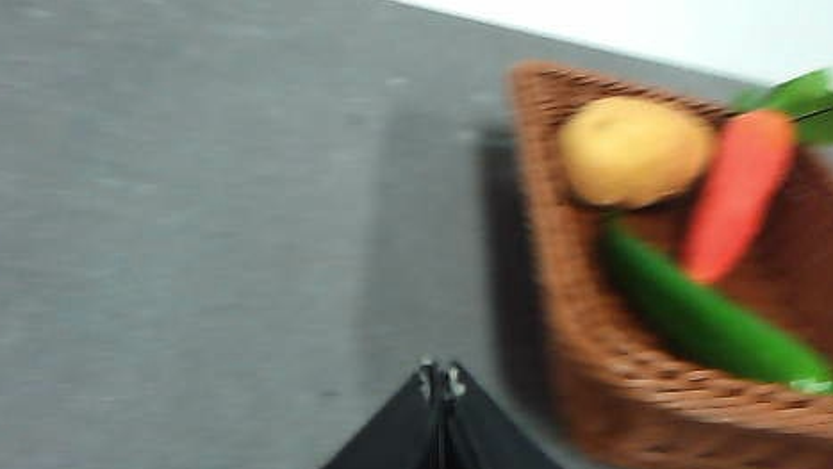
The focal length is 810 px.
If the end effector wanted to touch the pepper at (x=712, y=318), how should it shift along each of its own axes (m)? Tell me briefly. You'd move 0.11m right, 0.09m down and 0.19m forward.
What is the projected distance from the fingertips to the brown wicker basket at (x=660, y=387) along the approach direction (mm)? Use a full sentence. Projected onto the approach axis, the distance from the fingertips to the brown wicker basket at (x=660, y=387) comes to 104mm.
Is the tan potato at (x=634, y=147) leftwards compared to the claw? no
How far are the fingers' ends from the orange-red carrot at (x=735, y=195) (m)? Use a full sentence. From the fingertips, the distance to the orange-red carrot at (x=735, y=195) comes to 0.34m.
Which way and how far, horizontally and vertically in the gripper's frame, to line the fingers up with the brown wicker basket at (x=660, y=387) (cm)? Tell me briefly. Shift 7cm right and 6cm down.
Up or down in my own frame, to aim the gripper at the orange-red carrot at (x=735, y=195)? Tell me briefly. You'd move down.
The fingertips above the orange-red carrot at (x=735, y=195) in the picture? No.
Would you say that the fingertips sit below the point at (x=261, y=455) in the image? No.
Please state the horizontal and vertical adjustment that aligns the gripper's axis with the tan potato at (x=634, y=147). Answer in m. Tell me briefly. The gripper should go 0.10m right and 0.04m down.
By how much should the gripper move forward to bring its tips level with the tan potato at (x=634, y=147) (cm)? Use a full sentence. Counting only the direction the gripper points, the tan potato at (x=634, y=147) is ahead of the jaw tips by 30cm.
